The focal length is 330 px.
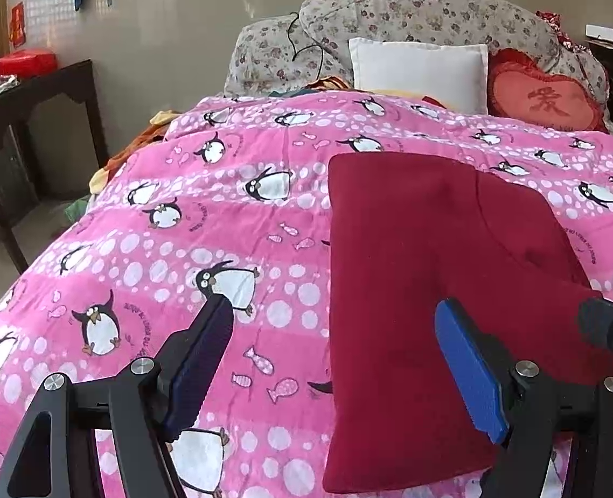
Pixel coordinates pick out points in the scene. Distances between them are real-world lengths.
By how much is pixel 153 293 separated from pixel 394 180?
0.706 ft

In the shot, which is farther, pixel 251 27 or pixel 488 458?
pixel 251 27

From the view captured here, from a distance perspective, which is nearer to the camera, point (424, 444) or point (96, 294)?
point (424, 444)

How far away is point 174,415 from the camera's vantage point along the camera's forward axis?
67 mm

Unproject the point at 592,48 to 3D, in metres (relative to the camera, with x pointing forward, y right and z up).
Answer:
(0.827, 1.238, 0.850)

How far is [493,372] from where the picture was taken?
0.073 metres

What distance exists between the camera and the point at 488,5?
72.8cm

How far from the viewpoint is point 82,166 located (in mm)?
1614

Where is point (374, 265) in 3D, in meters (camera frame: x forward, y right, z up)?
(0.196, 0.040, -0.010)

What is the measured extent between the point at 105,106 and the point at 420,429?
1.901 m

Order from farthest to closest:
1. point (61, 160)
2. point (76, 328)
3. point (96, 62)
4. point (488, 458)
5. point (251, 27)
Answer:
point (61, 160) > point (96, 62) > point (251, 27) > point (76, 328) > point (488, 458)

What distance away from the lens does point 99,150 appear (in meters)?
1.537

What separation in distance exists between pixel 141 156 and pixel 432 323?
463mm

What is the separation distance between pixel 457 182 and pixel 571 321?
0.495 ft

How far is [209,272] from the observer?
0.884 feet

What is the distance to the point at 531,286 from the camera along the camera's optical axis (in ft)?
0.546

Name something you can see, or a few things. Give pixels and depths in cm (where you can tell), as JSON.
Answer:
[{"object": "pink penguin quilt", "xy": [165, 245], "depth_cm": 28.5}, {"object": "red heart cushion", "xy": [547, 100], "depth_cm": 68.9}, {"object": "dark wooden side table", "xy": [3, 121]}, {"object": "dark red garment", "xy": [423, 299], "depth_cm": 17.6}, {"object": "white pillow", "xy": [418, 73], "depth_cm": 75.4}]

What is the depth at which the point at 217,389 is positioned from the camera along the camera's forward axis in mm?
196
